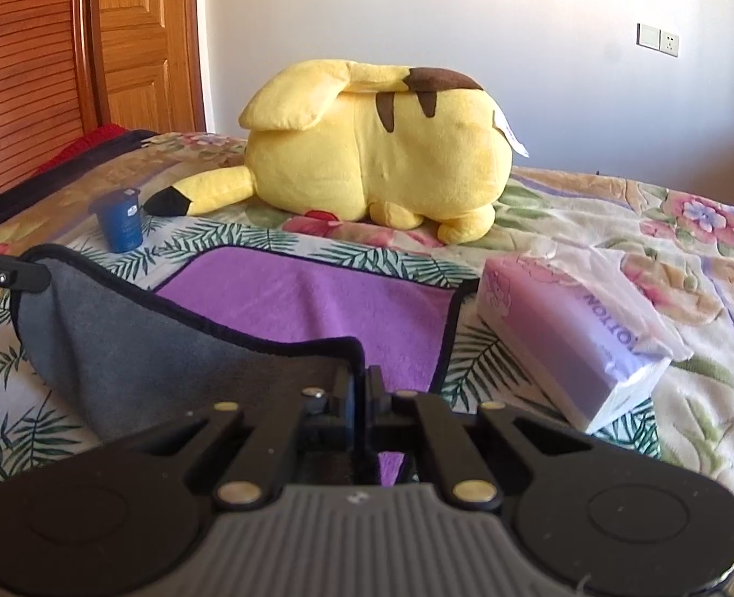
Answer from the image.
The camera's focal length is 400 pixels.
I'd like to know the distance between the wooden door located at (x=135, y=29) and the grey underside located at (x=141, y=348). (in meters) A rough figure will do.
roughly 1.65 m
Tell me how far into the scene the grey underside located at (x=141, y=348) sits, measured from the camera. (in meters) A rough figure will do.
I'd say 0.18 m.
Taking depth into account, what's the distance between the purple tissue pack located at (x=573, y=343) and pixel (x=317, y=122) in meters? A rough figure will do.
Best guess: 0.40 m.
Depth comparison between the purple tissue pack located at (x=573, y=343) and the wooden door located at (x=135, y=29): which is farther?
The farther one is the wooden door.
how far behind pixel (x=440, y=433), depth-wise, is pixel (x=447, y=35) in meters? A rough figure will do.
That's about 1.11 m.
